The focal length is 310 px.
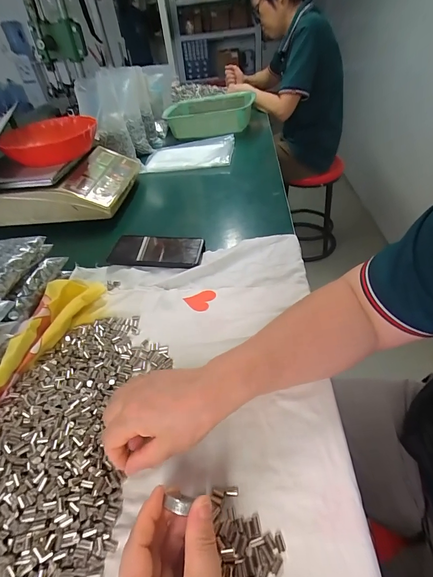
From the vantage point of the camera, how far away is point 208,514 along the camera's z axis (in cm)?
20.9

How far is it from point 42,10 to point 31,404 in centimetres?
141.5

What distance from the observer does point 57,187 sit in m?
0.606

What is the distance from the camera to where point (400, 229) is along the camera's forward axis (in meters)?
1.876

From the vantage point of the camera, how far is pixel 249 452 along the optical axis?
0.292 metres

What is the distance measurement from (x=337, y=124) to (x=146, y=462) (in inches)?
56.81

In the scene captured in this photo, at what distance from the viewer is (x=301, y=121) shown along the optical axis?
1164 mm

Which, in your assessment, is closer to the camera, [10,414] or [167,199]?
[10,414]

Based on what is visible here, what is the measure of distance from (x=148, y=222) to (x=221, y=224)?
21.1 centimetres

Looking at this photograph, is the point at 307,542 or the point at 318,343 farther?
the point at 318,343

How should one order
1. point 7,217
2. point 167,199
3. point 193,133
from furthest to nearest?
point 193,133, point 167,199, point 7,217

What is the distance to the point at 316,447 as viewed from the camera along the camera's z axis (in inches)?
11.26

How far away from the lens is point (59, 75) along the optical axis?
4.200 feet

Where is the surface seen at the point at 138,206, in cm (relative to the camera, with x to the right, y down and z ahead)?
(-19.8, -21.0, 78.0)

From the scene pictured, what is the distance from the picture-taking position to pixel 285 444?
291mm

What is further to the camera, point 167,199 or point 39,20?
point 39,20

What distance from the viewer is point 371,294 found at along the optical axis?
309 mm

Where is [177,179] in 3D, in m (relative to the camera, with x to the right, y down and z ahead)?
(-0.107, -0.298, 0.832)

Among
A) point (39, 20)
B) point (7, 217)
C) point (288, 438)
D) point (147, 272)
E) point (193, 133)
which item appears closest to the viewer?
point (288, 438)

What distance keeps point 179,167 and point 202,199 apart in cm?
16.5

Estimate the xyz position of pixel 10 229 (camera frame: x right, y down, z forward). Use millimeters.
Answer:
(-458, -132, 680)

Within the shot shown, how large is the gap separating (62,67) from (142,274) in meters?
1.262

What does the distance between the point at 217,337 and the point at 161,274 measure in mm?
166
